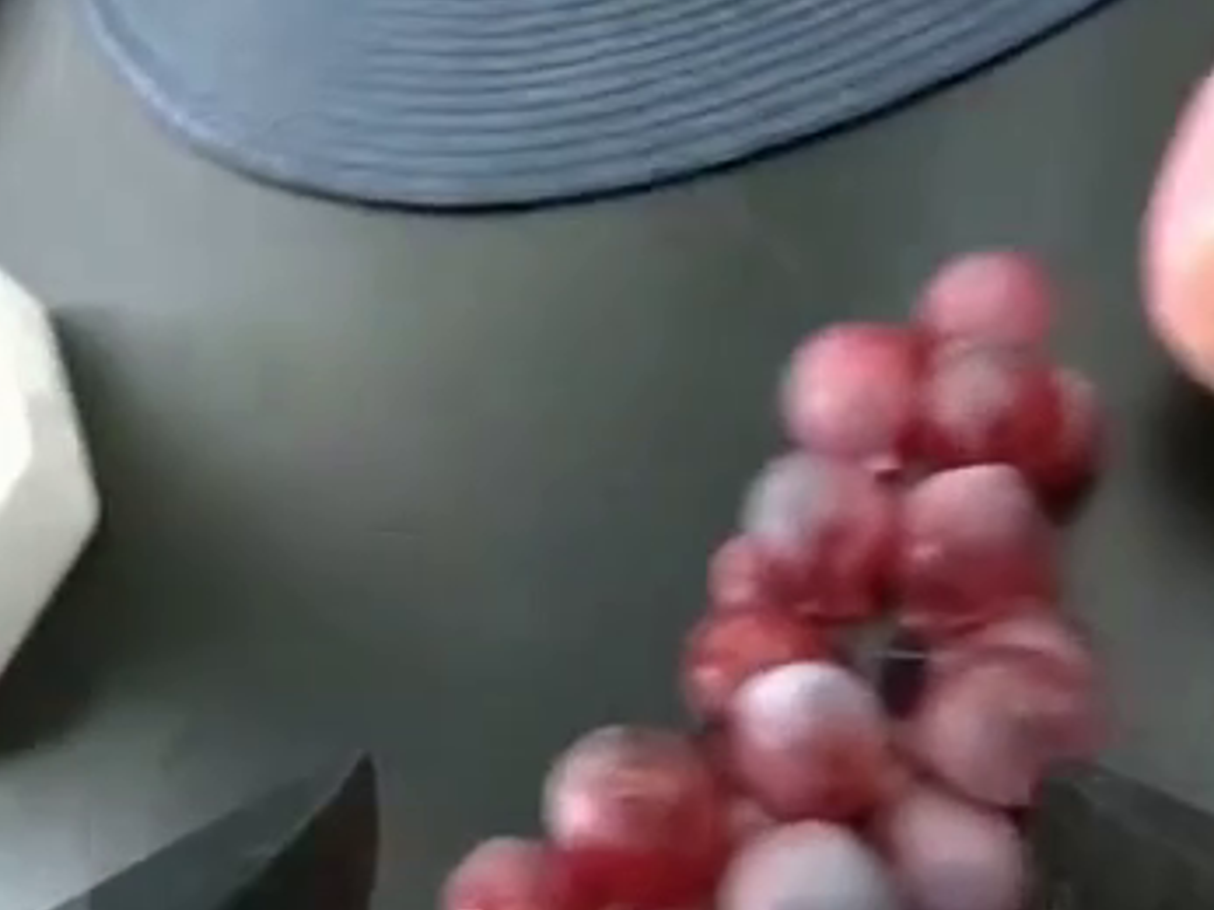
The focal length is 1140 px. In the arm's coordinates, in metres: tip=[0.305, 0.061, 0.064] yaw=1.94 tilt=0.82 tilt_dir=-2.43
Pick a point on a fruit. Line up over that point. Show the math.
Fruit: pixel (638, 803)
Where the gripper would land: (748, 836)
Error right in the image ≈ -0.011 m
Error up in the image ≈ 0.003 m
Image right, in the arm's axes = (cos(yaw), sin(yaw)) = (cos(1.94), sin(1.94)) = (-0.361, 0.933)
Image up, in the arm's axes = (-sin(yaw), cos(yaw)) = (-0.933, -0.361)
Move = error right × image right + error up × image up = -0.011 × (-0.361, 0.933) + 0.003 × (-0.933, -0.361) = (0.001, -0.011) m
Goal = tip + move = (0.305, 0.061) + (0.001, -0.011) = (0.306, 0.050) m
Length of the move = √(0.001² + (-0.011)²) = 0.011 m
Lined up before moving (within 0.02 m)? 0.011 < 0.02, so yes
